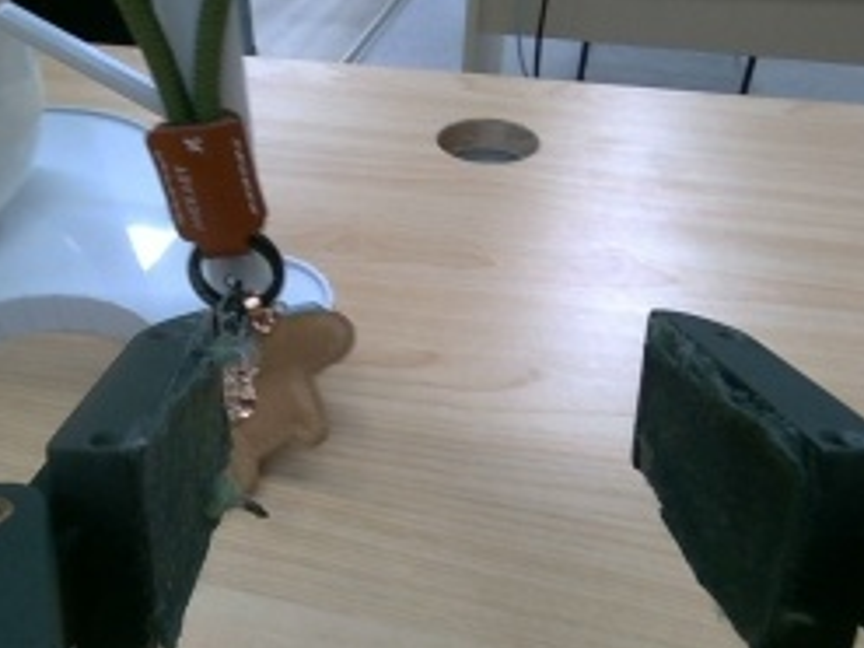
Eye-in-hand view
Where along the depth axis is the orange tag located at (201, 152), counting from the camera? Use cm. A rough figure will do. 18 centimetres.
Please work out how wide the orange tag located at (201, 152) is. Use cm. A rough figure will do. 2 centimetres.
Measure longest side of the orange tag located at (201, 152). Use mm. 34 millimetres.
